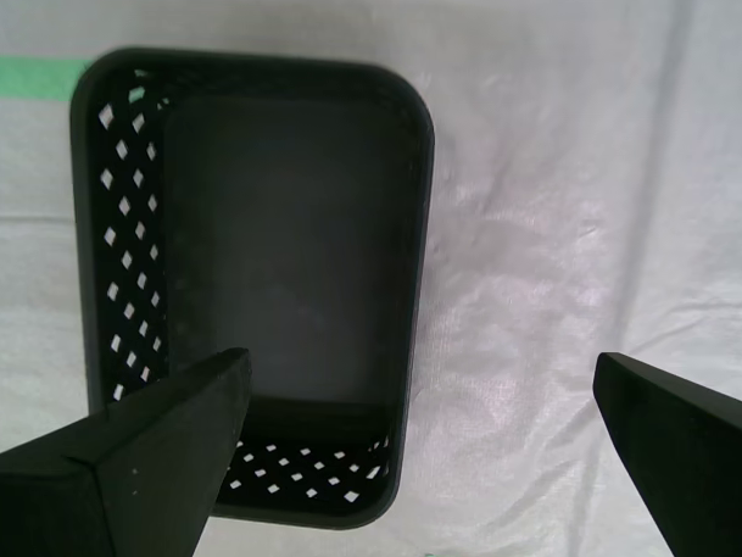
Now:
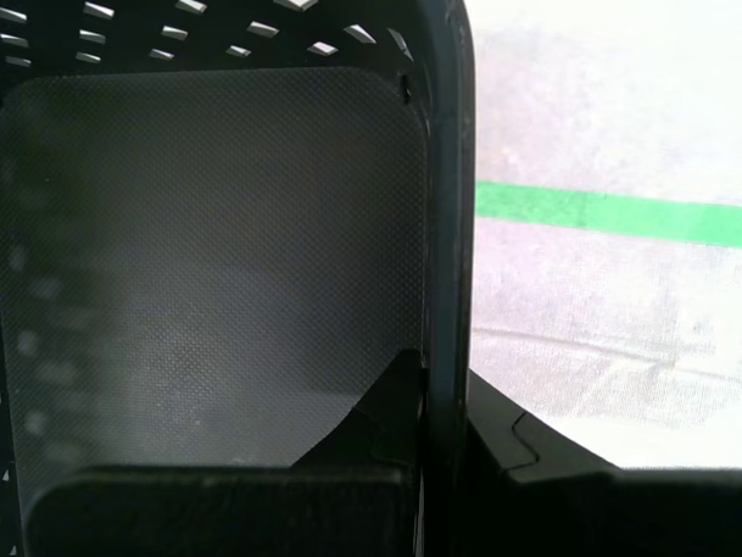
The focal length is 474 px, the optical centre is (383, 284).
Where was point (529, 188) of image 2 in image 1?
[12, 59]
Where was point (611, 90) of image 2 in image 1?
out of view
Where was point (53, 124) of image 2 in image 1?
out of view
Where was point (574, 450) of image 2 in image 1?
on the gripper
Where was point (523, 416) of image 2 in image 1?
on the gripper
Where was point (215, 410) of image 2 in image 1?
out of view
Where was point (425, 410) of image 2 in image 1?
on the gripper
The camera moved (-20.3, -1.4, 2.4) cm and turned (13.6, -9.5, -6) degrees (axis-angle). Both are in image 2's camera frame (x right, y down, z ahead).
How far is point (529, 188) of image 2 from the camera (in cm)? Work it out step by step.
Same point in image 1: (12, 59)
Lens distortion: small
Corrected for the turn = (12, 59) rotated by (-13.6, 9.5, 6) degrees = (163, 173)
Shift in x = 163 − 529 = -366 px
Pixels from centre = 163 − 383 = -220 px
Depth = (focal length × move right − pixels from centre × move ahead) ÷ shift = (474 × (-20.3) − (-220) × 2.4) ÷ (-366) = (-9622.2 − (-528)) ÷ (-366) = -9094.2 ÷ (-366) = 24.8 cm
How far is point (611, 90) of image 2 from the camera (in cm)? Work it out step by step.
Same point in image 1: out of view, so can't triangulate
Depth ≈ 23.8 cm
